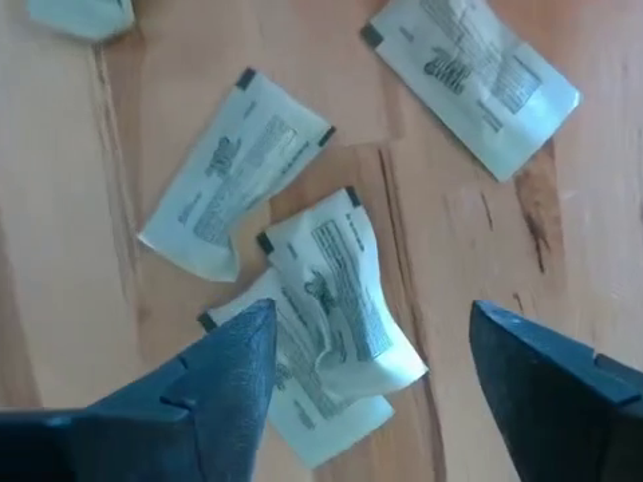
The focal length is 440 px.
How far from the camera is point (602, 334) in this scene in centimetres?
13.1

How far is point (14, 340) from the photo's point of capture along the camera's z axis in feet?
0.48

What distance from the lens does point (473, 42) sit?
12.5 centimetres

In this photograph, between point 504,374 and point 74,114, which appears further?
point 74,114

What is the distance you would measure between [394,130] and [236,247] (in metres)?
0.06

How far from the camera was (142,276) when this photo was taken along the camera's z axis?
5.57 inches

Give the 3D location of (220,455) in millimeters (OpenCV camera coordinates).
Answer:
(-16, 34, 69)

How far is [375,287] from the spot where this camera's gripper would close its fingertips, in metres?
0.02

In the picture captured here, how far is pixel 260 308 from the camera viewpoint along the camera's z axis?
101 millimetres

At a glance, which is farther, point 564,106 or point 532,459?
point 564,106

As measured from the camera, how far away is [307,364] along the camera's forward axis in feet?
0.46

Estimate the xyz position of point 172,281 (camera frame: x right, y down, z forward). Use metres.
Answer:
(-0.048, 0.013, 0.141)

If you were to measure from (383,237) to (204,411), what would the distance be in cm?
8.4

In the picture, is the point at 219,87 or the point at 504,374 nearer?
the point at 504,374

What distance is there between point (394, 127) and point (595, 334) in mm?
89

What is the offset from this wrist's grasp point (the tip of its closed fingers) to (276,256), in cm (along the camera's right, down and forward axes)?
(-2.9, -1.4, 2.8)

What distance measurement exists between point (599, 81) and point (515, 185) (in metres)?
0.04

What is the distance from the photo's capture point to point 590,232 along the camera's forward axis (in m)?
0.13

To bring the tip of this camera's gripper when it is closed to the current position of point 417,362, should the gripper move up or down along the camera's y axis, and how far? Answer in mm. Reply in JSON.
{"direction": "down", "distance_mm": 18}

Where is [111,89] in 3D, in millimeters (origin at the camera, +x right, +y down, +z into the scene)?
(-65, -47, 137)

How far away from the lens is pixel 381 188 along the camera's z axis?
13.3 centimetres

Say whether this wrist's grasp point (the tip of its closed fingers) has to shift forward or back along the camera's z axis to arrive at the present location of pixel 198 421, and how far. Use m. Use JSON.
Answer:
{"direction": "back", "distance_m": 0.048}

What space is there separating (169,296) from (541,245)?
0.386 feet

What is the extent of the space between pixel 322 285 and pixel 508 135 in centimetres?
7.1

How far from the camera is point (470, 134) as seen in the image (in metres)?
0.13
